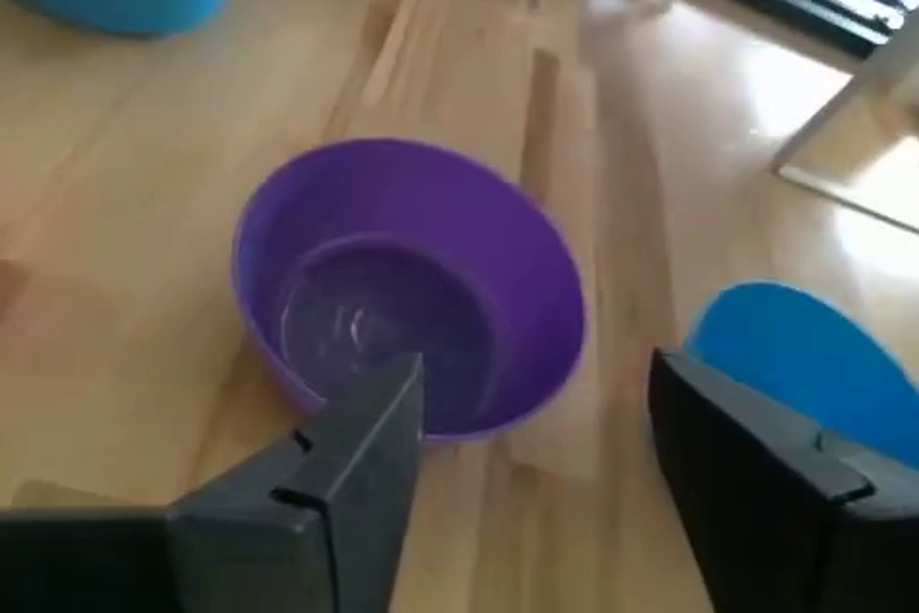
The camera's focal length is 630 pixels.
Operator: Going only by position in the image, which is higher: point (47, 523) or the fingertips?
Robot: In the image, the fingertips appear higher than point (47, 523).
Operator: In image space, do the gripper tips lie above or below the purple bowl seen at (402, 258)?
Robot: In the shot, the gripper tips are below the purple bowl seen at (402, 258).
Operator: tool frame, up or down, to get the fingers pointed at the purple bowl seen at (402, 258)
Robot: Move the gripper down.
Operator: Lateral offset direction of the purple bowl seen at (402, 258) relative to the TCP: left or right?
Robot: Going by the photo, left.
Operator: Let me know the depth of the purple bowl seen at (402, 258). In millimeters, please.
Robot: 258 millimeters.
